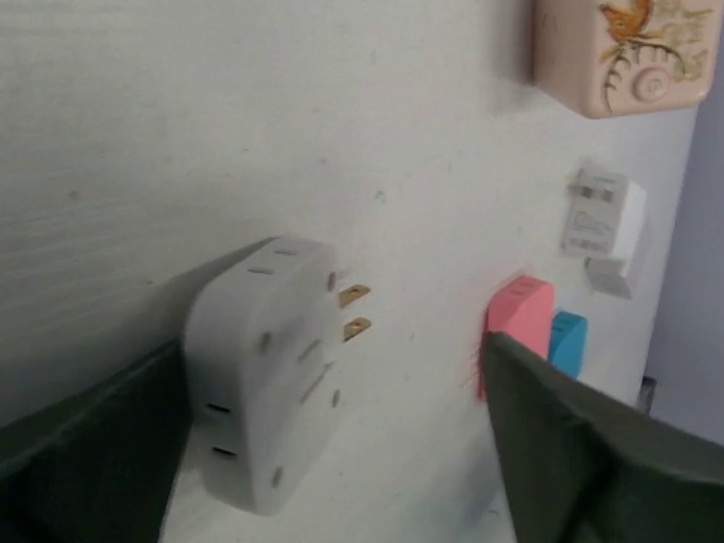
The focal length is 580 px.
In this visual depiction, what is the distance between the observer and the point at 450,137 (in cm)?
22.9

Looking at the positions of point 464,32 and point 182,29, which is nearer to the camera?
point 182,29

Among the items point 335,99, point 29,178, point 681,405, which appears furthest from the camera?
point 681,405

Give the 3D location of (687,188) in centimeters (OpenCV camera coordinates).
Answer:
(40.5, -10.3, 70.6)

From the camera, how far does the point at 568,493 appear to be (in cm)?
8.8

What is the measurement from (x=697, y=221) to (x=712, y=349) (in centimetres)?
16.9

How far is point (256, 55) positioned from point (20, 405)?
0.10 m

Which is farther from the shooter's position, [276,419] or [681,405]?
[681,405]

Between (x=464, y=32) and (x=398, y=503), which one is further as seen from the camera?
(x=398, y=503)

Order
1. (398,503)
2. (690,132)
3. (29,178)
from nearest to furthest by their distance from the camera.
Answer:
(29,178)
(398,503)
(690,132)

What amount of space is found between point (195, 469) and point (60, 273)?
0.239 ft

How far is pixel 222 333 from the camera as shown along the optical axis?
0.432 feet

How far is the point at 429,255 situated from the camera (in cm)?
23.8

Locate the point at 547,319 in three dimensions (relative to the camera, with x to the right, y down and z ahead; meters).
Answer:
(0.105, 0.027, 0.328)

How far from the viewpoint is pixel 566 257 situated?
38.2cm

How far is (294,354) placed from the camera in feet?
0.50

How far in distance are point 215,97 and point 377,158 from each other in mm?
70

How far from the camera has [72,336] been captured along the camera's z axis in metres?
0.13

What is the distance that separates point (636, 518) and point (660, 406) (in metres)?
0.85

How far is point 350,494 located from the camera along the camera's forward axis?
9.36 inches

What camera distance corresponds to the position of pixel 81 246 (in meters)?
0.12

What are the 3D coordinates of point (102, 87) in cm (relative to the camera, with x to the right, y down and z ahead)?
(-5.3, -3.8, 11.8)

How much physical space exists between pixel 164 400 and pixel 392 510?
0.576 feet
